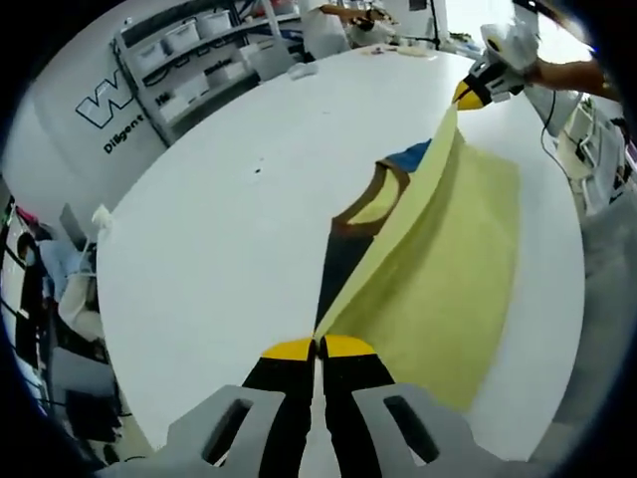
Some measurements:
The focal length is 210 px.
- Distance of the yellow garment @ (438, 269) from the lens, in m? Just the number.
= 0.179
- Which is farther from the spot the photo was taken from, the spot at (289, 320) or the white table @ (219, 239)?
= white table @ (219, 239)
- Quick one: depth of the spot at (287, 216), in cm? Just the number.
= 27.1
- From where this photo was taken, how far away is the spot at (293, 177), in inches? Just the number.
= 12.3
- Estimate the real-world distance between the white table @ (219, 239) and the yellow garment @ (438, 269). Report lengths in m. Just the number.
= 0.276
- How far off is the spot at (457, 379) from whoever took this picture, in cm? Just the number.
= 11.6
